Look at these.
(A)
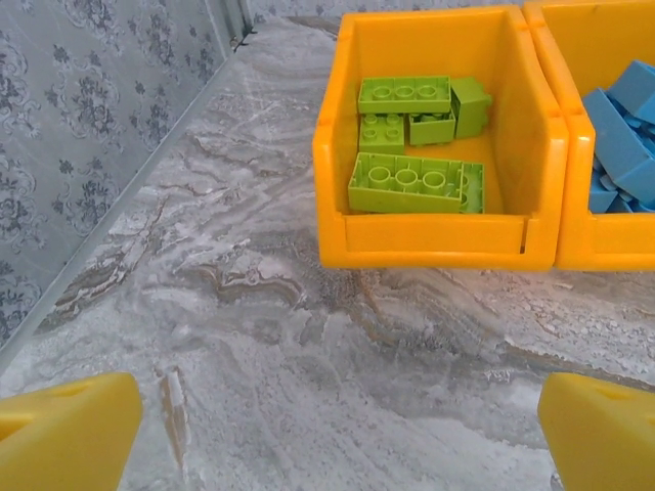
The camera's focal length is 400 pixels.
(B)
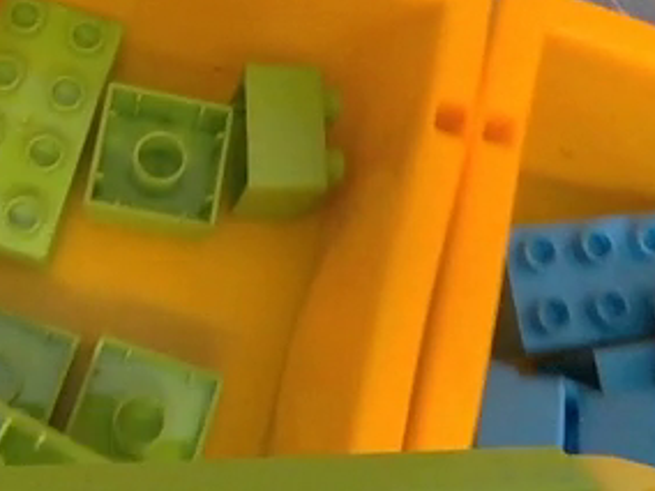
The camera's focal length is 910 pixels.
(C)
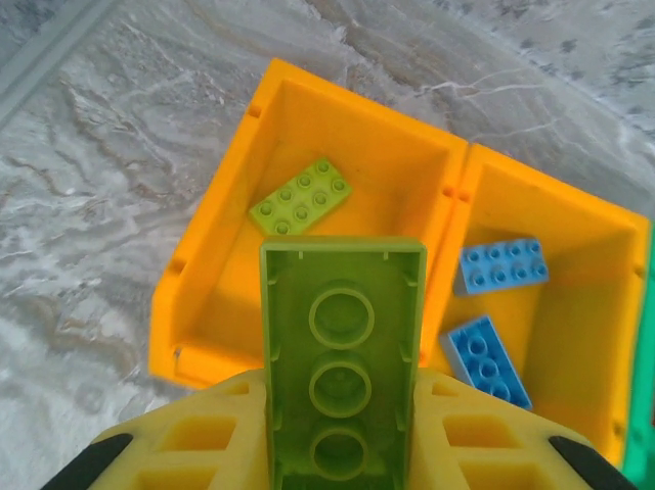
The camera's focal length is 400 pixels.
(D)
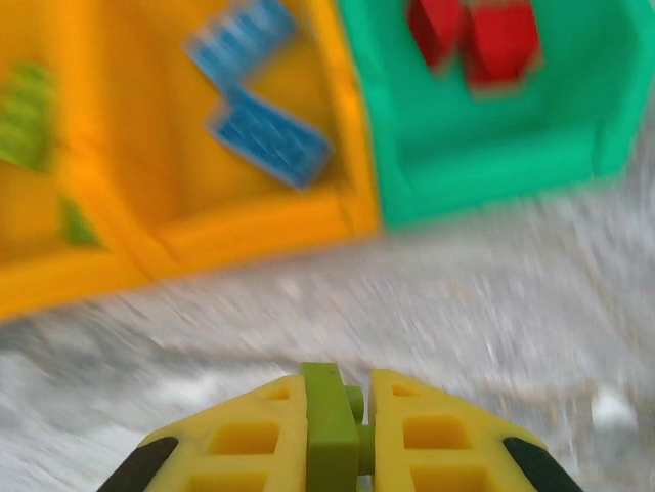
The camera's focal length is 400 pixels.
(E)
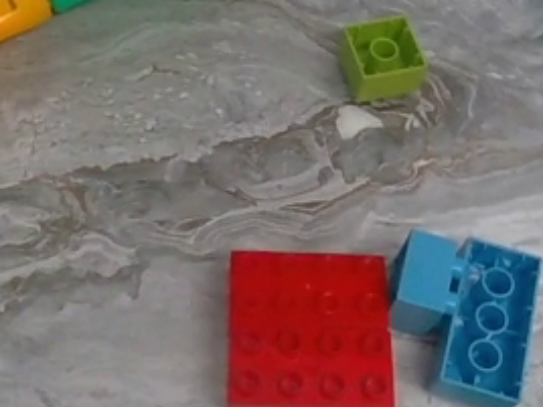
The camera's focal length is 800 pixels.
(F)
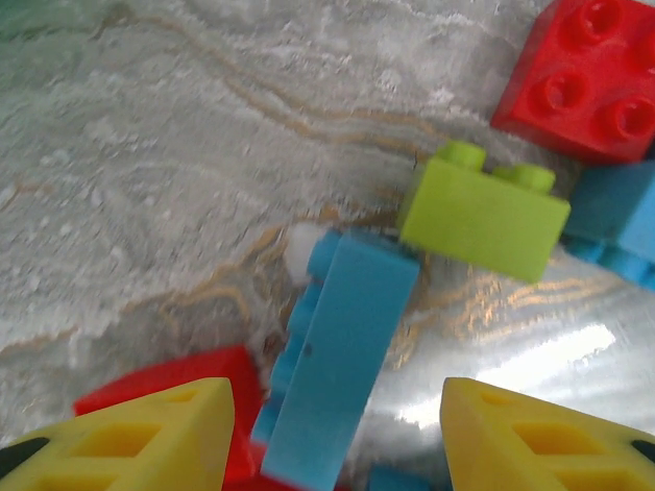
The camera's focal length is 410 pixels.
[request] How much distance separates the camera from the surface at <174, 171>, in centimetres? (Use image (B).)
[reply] 22.0 cm
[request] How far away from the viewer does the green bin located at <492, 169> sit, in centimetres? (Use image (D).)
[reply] 18.7 cm
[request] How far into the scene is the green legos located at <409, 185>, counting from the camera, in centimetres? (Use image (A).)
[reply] 23.2 cm
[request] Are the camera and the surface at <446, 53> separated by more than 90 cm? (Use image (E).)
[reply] nope
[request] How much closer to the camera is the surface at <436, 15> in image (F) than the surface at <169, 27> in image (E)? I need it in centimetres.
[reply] 29.1 cm
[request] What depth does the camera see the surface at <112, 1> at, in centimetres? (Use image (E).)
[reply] 40.6 cm
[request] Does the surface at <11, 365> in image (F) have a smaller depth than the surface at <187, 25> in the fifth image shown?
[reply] yep
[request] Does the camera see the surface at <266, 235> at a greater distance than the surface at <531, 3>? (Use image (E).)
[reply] nope
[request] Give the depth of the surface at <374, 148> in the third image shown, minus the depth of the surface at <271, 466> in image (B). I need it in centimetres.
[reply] 16.0 cm
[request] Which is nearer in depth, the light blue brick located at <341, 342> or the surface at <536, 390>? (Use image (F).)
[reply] the light blue brick located at <341, 342>
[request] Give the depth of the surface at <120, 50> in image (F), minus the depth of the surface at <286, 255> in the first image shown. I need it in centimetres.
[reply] -13.8 cm
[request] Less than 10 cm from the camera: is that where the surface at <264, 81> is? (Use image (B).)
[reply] nope
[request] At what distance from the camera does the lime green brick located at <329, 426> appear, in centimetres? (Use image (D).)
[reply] 6.6 cm
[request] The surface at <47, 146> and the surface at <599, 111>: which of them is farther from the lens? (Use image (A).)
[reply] the surface at <47, 146>
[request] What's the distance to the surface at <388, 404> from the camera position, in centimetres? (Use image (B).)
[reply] 16.4 cm
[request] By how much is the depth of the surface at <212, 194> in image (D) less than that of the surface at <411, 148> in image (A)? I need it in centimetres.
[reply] 5.6 cm
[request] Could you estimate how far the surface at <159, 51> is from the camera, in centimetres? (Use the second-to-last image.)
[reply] 39.4 cm
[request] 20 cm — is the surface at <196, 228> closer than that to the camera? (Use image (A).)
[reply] nope
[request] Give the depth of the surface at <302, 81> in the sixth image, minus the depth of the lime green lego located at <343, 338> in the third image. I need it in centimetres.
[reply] 4.0 cm
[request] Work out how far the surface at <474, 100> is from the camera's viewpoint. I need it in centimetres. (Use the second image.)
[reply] 18.0 cm
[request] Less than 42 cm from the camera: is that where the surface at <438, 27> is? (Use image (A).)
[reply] yep
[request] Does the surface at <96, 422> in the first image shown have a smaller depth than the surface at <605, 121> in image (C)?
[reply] yep
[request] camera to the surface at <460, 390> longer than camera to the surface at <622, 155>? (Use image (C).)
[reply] nope
